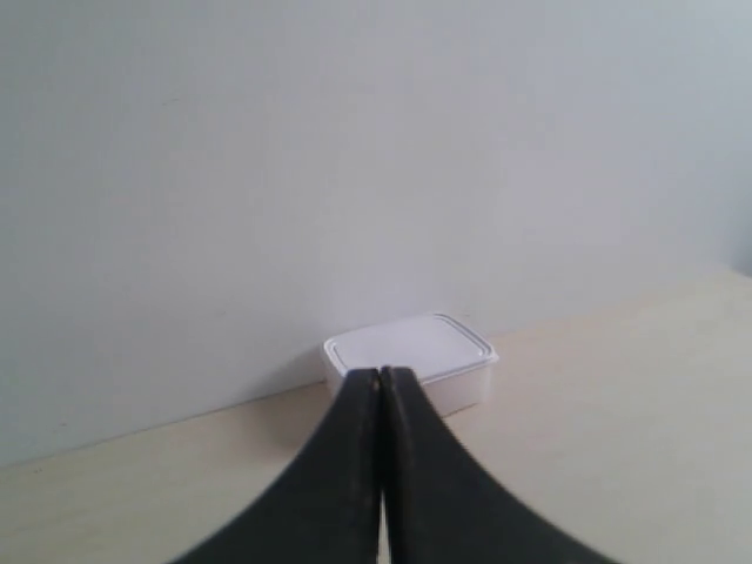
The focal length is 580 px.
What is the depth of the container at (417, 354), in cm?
66.9
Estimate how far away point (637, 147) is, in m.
0.784
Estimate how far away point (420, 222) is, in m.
0.689
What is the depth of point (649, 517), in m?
0.516
